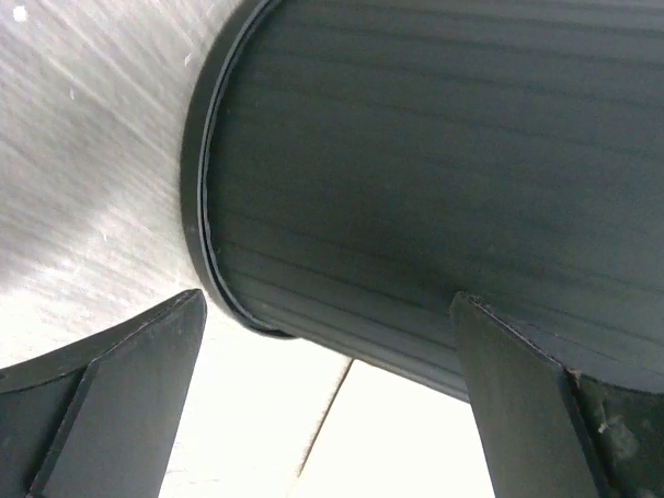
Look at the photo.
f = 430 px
what is distance between point <614, 50> and point <327, 251>
(in centimetres)
12.6 centimetres.
Identify whichever of point <420, 407> and point <327, 251> lies farther from the camera.
Point <420, 407>.
camera to point <238, 478> distance pls
(in centimetres)
31.5 centimetres.
Does point <294, 154> or point <30, 263> sit farther from the camera?
Point <294, 154>.
How far is point <418, 68> from point <294, 154> in centimetres?
6.3 centimetres.
Is point <418, 68> or is point <614, 50> the farther one from the camera?
Point <418, 68>.
